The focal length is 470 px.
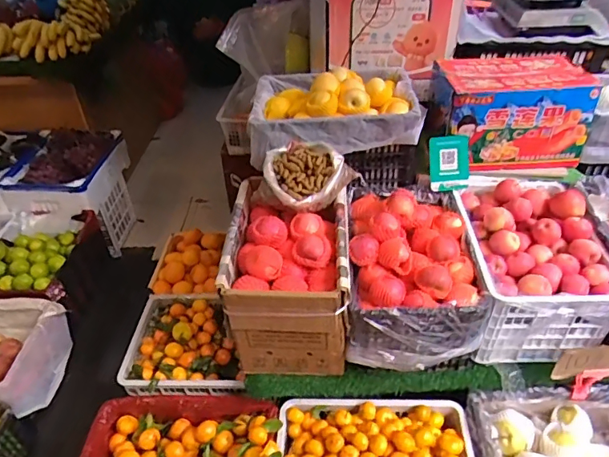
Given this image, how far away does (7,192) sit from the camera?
6.855ft

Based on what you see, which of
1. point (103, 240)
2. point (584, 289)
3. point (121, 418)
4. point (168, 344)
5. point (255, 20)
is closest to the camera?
point (584, 289)

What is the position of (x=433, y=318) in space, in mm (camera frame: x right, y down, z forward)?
(308, 215, 1125)

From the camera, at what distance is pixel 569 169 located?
1563 millimetres

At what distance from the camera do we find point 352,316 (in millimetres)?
1145

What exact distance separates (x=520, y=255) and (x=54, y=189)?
1908 millimetres

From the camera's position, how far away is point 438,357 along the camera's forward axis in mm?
1208

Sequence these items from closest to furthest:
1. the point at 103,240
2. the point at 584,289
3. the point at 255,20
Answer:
1. the point at 584,289
2. the point at 255,20
3. the point at 103,240

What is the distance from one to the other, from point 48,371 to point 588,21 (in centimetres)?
266.4

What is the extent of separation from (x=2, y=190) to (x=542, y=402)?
7.261 feet

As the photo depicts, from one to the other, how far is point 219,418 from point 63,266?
0.916 m

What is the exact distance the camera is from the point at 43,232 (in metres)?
2.027

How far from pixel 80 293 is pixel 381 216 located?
4.184 feet

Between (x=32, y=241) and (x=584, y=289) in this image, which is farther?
(x=32, y=241)

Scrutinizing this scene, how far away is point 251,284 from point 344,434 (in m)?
0.461

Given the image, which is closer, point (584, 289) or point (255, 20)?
point (584, 289)

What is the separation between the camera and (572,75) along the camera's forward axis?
1566 millimetres

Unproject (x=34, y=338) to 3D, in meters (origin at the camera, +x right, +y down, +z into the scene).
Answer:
(-0.897, 0.366, 1.584)

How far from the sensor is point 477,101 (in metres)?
1.460

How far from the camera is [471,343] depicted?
3.928 ft

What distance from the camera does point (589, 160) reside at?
61.22 inches

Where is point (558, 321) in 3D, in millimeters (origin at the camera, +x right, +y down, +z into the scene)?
(643, 235, 1195)

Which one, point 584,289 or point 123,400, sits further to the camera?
point 123,400
